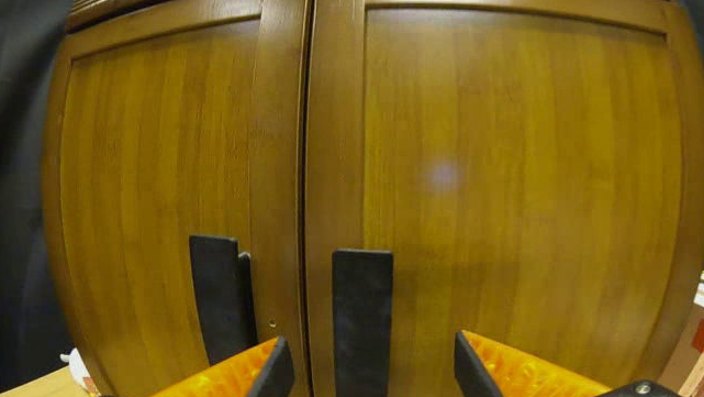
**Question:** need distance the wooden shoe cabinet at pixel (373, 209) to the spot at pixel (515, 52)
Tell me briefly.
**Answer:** 136 mm

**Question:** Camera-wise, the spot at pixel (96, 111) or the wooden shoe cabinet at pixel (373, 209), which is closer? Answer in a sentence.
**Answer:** That would be the wooden shoe cabinet at pixel (373, 209).

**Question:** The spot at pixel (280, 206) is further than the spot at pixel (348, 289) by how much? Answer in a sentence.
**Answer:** That's about 33 mm.

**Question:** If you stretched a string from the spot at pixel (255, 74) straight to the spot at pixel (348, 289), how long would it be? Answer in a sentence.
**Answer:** It comes to 159 mm.

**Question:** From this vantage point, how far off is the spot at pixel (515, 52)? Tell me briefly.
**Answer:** Roughly 175 mm.

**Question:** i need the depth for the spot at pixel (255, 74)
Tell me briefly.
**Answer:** Estimated at 208 mm.

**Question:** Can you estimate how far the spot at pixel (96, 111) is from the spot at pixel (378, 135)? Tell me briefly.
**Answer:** roughly 243 mm

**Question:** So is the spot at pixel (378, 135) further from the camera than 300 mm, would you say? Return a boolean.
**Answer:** False

